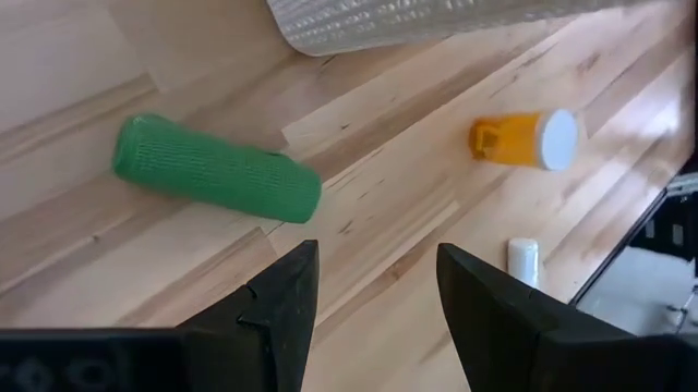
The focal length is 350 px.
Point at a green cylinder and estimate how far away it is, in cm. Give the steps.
Location: (172, 159)
Edges: (117, 141), (317, 203)
Size in the image = √((317 - 117)² + (203 - 141)²) = 209 px
Real size ≈ 10.3 cm
Depth = focal length × real size / size in the image = 350 × 10.3 / 209 = 17.2 cm
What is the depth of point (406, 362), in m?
0.306
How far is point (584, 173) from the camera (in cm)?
40.9
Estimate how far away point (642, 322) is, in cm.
284.5
